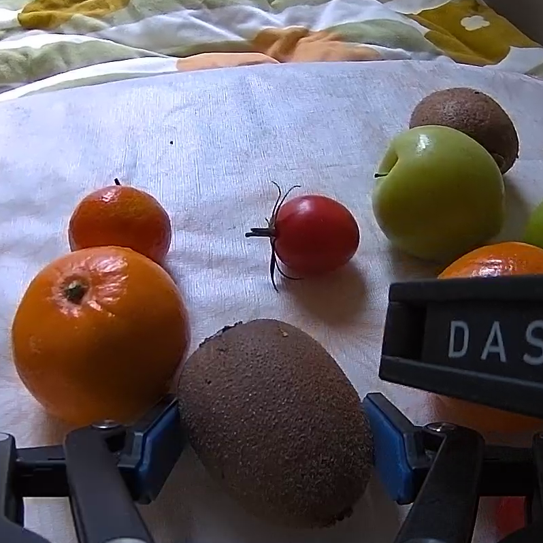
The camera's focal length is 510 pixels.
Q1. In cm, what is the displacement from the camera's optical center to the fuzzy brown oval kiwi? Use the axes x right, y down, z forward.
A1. 0.1, 3.2, 12.1

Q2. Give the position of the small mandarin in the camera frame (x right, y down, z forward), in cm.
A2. -5.6, -2.4, 17.7

